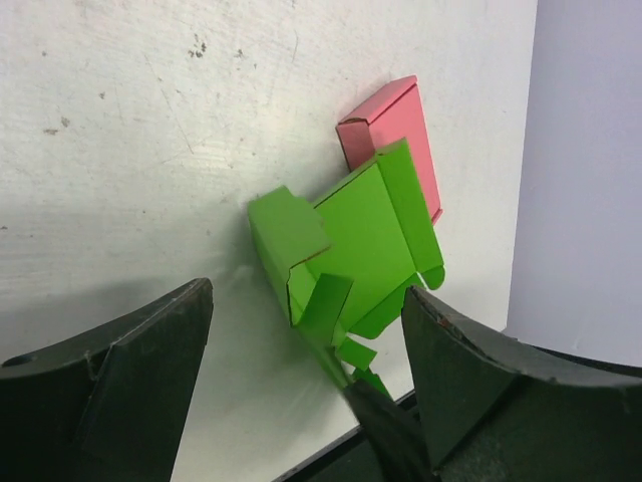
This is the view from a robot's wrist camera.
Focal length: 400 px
Prompt: Is the gripper's aim off the pink box at column 391, row 115 by no more than 40 mm? (yes/no)
Response: No.

Prompt: Distance between end-effector fingertips and the paper box at column 342, row 255 in mm?
Response: 128

Prompt: Compute the distance along the gripper's forward axis from the finger tips to the pink box at column 391, row 115. Give it in mm.
Response: 174

